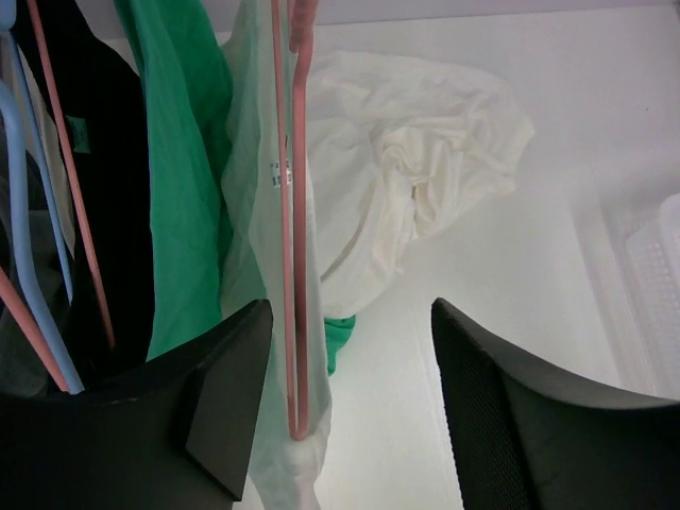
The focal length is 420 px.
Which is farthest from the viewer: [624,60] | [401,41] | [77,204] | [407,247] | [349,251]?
[624,60]

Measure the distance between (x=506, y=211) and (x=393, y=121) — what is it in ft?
0.646

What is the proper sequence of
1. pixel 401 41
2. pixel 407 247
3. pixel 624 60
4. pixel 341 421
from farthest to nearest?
pixel 624 60
pixel 401 41
pixel 407 247
pixel 341 421

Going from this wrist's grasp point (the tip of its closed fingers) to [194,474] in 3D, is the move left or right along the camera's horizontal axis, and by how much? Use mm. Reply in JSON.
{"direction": "left", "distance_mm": 30}

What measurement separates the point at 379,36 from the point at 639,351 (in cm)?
56.4

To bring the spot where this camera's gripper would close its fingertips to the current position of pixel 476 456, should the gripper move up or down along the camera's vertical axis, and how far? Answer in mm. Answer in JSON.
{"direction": "down", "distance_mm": 27}

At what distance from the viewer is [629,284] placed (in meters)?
0.574

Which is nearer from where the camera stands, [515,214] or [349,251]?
[349,251]

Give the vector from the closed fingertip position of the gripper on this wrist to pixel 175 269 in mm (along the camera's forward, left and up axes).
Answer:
(79, 95, 12)

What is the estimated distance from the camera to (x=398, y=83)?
574mm

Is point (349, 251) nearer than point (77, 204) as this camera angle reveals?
No

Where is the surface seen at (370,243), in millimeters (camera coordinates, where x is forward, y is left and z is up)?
(457, -27, 13)

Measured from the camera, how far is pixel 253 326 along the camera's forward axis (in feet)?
0.407

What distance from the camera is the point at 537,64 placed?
2.012 feet

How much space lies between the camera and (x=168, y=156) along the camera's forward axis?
0.746 feet

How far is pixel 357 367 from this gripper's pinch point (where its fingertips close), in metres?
0.376

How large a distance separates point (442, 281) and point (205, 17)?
392 millimetres

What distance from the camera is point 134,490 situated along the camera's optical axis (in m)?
0.063

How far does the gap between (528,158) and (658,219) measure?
6.93 inches

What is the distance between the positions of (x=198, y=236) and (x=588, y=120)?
593 millimetres

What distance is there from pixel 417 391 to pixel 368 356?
0.075 m

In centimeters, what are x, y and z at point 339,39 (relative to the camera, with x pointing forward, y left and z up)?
(57.4, 0.8, 30.1)

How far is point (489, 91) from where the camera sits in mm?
584

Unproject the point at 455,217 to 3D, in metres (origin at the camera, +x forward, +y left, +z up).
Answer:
(0.551, -0.146, 0.051)

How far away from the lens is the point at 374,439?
1.626 ft

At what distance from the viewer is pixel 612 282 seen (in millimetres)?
572
